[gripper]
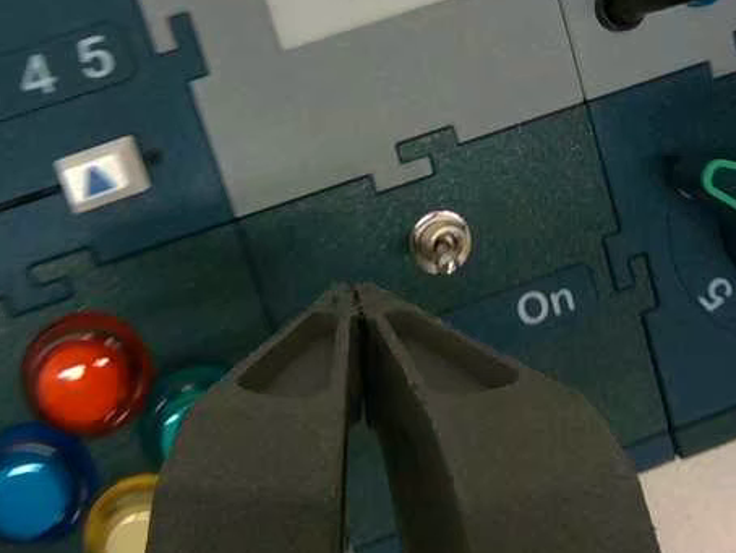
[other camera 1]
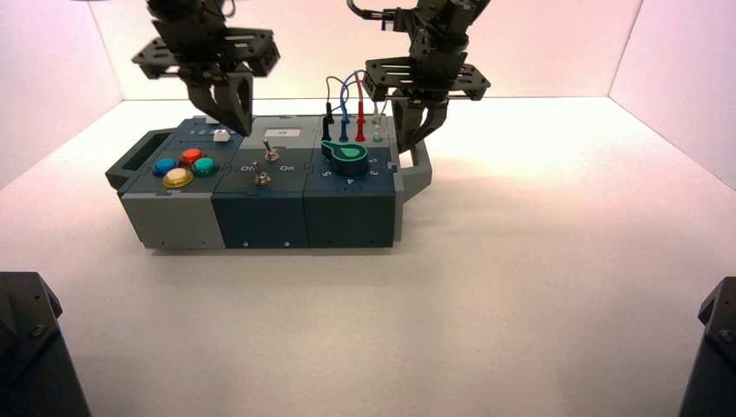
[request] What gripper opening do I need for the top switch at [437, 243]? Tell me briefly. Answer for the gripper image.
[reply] The width of the top switch at [437, 243] is 1.7 centimetres.
